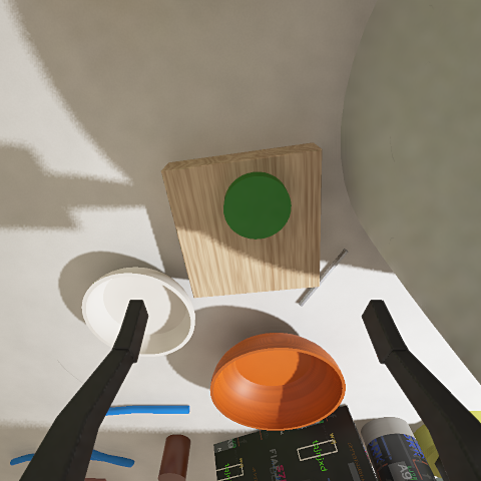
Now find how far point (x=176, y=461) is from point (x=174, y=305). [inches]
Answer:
7.3
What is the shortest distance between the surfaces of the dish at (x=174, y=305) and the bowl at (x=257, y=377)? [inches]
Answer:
1.1
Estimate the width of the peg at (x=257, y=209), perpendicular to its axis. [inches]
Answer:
1.4
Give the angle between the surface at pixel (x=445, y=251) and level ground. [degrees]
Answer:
90
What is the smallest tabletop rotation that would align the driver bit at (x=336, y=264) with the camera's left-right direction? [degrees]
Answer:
62
